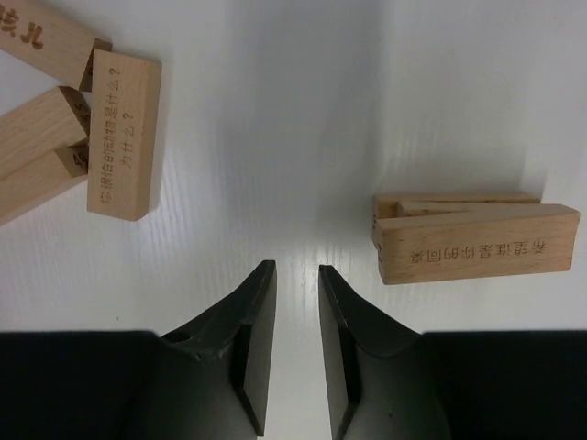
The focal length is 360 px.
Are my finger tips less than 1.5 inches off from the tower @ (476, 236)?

no

